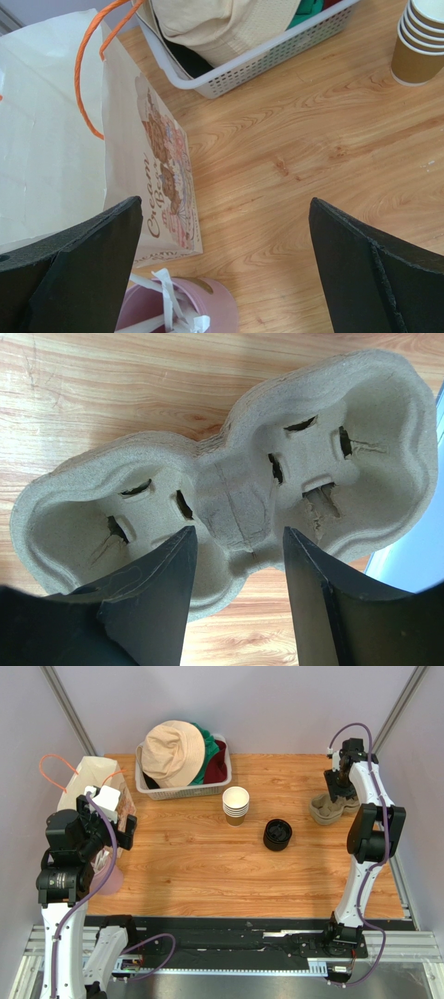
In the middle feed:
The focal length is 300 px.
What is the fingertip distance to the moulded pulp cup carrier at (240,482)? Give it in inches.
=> 1.1 in in a straight line.
